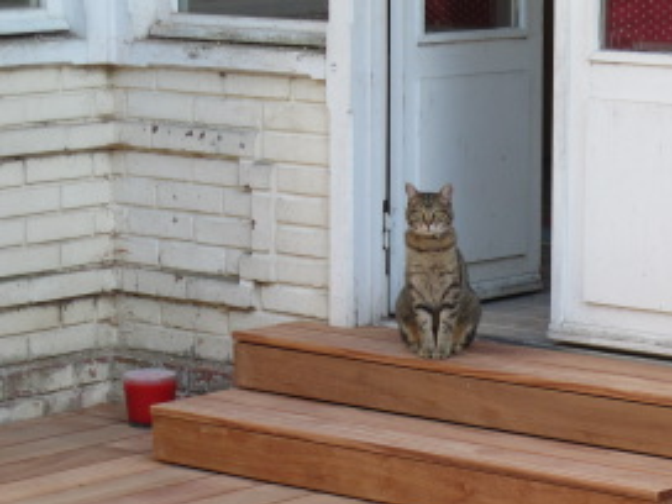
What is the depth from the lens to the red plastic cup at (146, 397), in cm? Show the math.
Edge pixels: (147, 368), (147, 426)
True size across the view ≈ 19.7 cm
Size in pixels = 426 − 368 = 58 px
Focal length ≈ 2330 px
Distance from the camera = focal length × true size / size in pixels = 2330 × 19.7 / 58 = 791.4 cm
